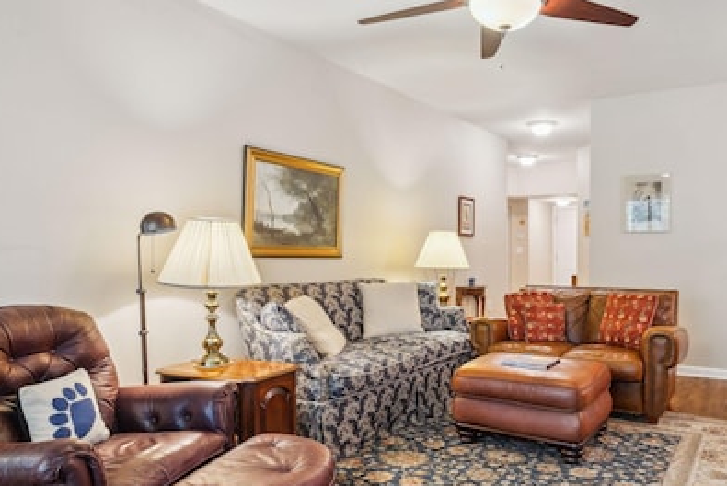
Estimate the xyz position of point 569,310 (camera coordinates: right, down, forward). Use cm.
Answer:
(162, 53, 403)

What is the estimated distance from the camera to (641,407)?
331cm

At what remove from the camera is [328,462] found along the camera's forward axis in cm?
193

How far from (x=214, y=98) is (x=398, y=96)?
2.08m

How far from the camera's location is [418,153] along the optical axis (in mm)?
5496

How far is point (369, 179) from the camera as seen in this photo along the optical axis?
488 cm

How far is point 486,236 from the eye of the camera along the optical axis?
6.68 m

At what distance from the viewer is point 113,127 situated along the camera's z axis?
311 centimetres

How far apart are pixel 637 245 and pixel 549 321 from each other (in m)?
1.63

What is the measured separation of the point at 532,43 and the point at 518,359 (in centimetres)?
224

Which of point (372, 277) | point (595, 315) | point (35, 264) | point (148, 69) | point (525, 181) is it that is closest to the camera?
point (35, 264)

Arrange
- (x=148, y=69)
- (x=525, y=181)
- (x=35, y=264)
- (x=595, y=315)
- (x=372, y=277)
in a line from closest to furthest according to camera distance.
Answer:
(x=35, y=264), (x=148, y=69), (x=595, y=315), (x=372, y=277), (x=525, y=181)

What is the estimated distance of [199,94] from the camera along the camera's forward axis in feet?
11.7

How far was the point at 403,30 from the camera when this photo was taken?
373 cm

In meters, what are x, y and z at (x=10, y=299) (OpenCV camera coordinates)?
(-1.55, 0.26, 2.69)

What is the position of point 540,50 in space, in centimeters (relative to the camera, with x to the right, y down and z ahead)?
(132, -141, 393)

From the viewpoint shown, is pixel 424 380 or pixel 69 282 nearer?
pixel 69 282

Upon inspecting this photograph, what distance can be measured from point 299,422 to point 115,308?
1.14m

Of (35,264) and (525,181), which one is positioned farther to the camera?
(525,181)

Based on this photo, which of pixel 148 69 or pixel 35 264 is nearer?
pixel 35 264

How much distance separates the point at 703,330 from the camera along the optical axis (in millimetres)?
4528

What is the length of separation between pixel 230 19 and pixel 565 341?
3.24 metres

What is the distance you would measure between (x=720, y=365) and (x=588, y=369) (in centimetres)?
247
